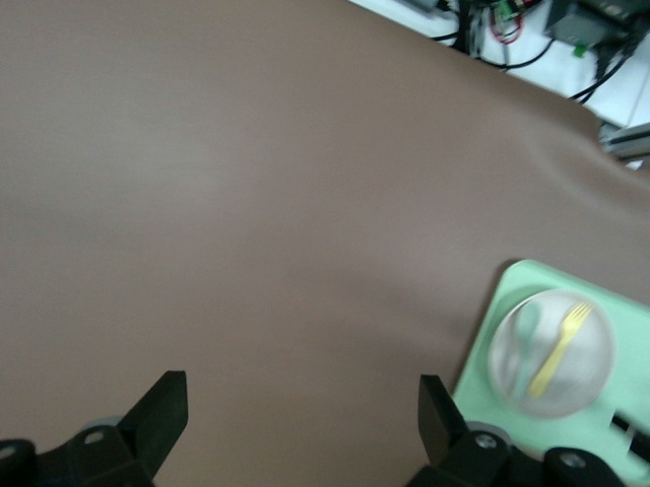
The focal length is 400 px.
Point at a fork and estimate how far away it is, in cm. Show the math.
Pixel: (579, 314)
Opposite edges: (530, 396), (584, 303)
Size in the image = √((584 − 530)² + (396 − 303)²) = 108 px
True size ≈ 16.2 cm
Distance from the camera = focal length × true size / size in the image = 400 × 16.2 / 108 = 60.0 cm
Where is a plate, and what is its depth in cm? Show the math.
Pixel: (520, 347)
Opposite edges: (524, 411), (581, 295)
Size in the image = √((581 − 524)² + (411 − 295)²) = 129 px
True size ≈ 19.4 cm
Distance from the camera = focal length × true size / size in the image = 400 × 19.4 / 129 = 60.2 cm
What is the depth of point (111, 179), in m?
0.513
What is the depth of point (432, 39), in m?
0.557
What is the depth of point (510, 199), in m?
0.579
